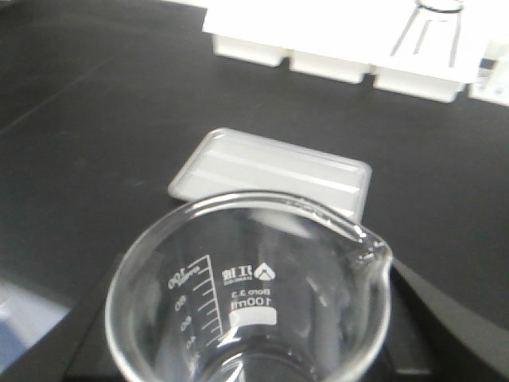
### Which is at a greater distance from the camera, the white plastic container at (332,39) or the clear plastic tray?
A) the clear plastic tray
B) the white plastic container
B)

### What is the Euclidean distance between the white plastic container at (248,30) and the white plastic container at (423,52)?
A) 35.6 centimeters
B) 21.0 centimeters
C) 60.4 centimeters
A)

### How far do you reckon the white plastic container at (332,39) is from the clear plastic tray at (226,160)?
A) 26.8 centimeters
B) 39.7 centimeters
B)

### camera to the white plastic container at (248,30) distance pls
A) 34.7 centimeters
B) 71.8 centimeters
B)

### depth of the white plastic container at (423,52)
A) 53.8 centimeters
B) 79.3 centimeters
B)

